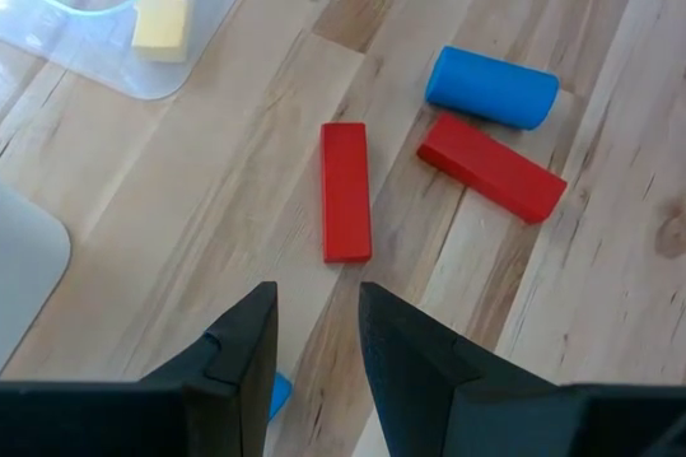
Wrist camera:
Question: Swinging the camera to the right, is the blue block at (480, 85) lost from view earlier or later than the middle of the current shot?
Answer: later

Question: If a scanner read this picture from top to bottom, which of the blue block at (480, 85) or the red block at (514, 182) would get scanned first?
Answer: the blue block

